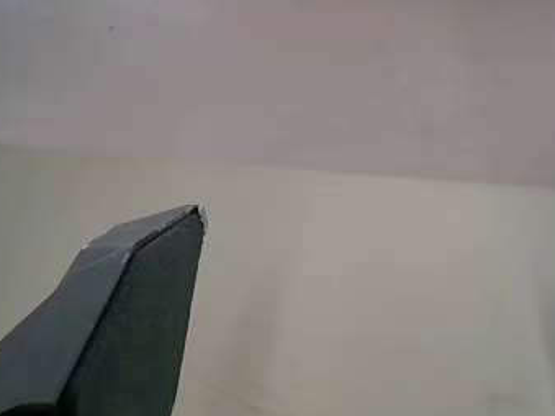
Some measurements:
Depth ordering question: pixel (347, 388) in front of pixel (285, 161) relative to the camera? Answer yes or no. yes
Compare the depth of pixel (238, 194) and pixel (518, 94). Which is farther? pixel (518, 94)
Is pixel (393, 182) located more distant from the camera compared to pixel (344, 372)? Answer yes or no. yes
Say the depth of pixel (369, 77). 24.0cm
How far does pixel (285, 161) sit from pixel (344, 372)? 7.7cm
